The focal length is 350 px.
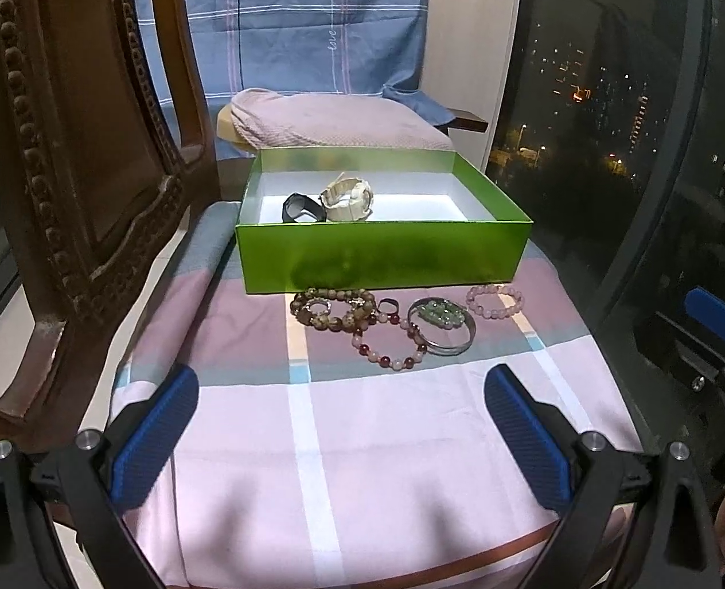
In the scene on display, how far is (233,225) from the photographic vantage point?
352 mm

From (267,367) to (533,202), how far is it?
1.116 meters

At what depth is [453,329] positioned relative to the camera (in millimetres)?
298

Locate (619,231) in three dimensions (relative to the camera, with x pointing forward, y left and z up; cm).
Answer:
(71.3, -65.8, 14.2)

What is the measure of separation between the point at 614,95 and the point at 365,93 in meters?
0.748

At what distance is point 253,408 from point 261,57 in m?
1.006

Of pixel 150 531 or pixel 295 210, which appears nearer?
pixel 150 531

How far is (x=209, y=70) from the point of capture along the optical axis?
786 millimetres

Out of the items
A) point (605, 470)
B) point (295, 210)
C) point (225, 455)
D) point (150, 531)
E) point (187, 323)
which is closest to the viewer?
point (605, 470)

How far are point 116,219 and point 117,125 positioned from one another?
6.8 centimetres

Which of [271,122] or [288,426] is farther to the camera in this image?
[271,122]

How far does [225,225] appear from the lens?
1.129 feet

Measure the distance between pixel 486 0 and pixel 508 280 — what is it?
3.682ft

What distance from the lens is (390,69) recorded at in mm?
938

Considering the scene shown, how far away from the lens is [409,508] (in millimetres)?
180

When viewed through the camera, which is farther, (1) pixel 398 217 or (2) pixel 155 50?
(2) pixel 155 50

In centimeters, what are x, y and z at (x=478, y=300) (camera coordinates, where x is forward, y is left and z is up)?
(33.0, -11.2, -0.7)

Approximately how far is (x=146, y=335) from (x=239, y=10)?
1016 millimetres

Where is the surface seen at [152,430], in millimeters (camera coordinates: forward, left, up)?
(74, 53, -36)

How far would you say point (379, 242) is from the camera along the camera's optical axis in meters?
0.292

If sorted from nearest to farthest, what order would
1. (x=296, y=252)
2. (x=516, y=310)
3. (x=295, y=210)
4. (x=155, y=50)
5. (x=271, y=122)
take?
(x=296, y=252) → (x=516, y=310) → (x=295, y=210) → (x=271, y=122) → (x=155, y=50)

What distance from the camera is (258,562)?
144mm

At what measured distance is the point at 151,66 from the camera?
69.6cm
